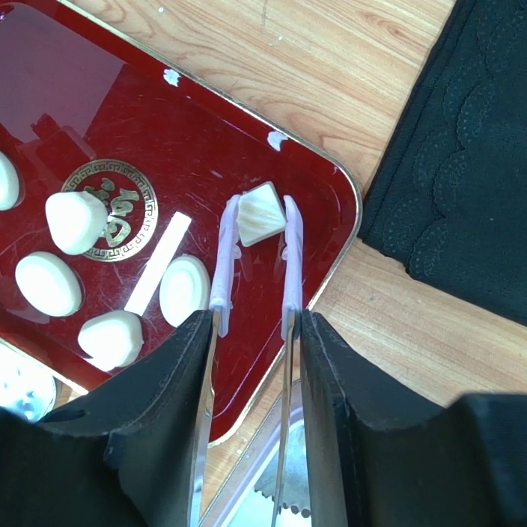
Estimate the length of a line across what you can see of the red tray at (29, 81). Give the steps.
True size ~ 16.7 cm
Edge pixels: (14, 347), (179, 68)
Size in pixels = sqrt((179 - 14)**2 + (347 - 68)**2) = 324 px
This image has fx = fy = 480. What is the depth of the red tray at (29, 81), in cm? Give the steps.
Depth = focal length * true size / size in pixels = 480 * 16.7 / 324 = 24.7 cm
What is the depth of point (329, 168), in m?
0.244
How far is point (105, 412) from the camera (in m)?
0.075
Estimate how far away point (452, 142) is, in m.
0.248
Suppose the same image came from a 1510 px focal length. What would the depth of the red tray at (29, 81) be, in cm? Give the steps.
Depth = focal length * true size / size in pixels = 1510 * 16.7 / 324 = 77.8 cm
